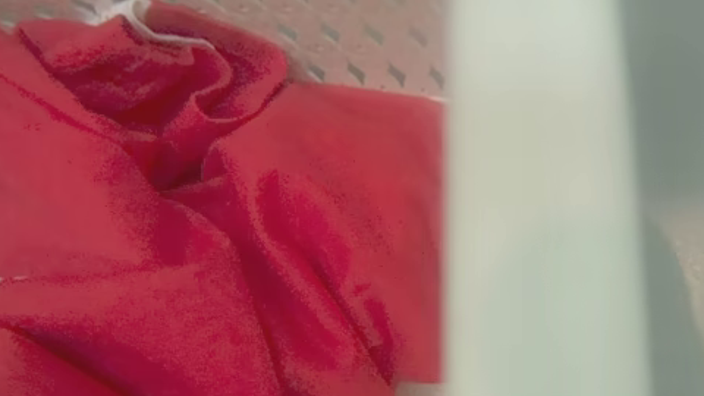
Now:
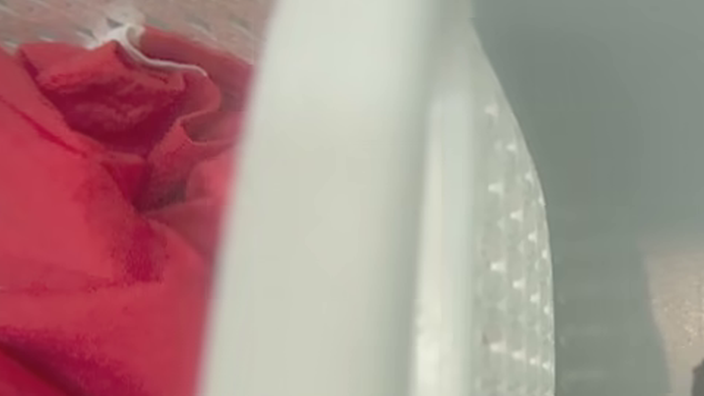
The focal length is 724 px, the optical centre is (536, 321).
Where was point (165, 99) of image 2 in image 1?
[175, 74]
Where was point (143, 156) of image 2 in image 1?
[156, 134]
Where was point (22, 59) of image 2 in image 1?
[22, 38]
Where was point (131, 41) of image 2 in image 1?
[137, 15]
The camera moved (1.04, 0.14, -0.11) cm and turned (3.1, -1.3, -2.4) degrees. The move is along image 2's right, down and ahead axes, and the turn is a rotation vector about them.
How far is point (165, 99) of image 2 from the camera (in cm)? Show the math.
Match in image 1: (175, 74)
Lens distortion: small
Corrected for the turn = (175, 74) rotated by (-3.1, 1.3, 2.4) degrees = (211, 105)
Shift in x = 211 - 165 = 46 px
Pixels from centre = 211 - 536 = -325 px
Depth = (focal length * move right - pixels from centre * move ahead) / shift = (724 * 1.04 - (-325) * (-0.11)) / 46 = (752.96 - 35.75) / 46 = 717.21 / 46 = 15.6 cm
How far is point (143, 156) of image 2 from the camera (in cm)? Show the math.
Match in image 1: (156, 134)
Lens distortion: small
Corrected for the turn = (156, 134) rotated by (-3.1, 1.3, 2.4) degrees = (189, 162)
Shift in x = 189 - 143 = 46 px
Pixels from centre = 189 - 536 = -347 px
Depth = (focal length * move right - pixels from centre * move ahead) / shift = (724 * 1.04 - (-347) * (-0.11)) / 46 = (752.96 - 38.17) / 46 = 714.79 / 46 = 15.5 cm
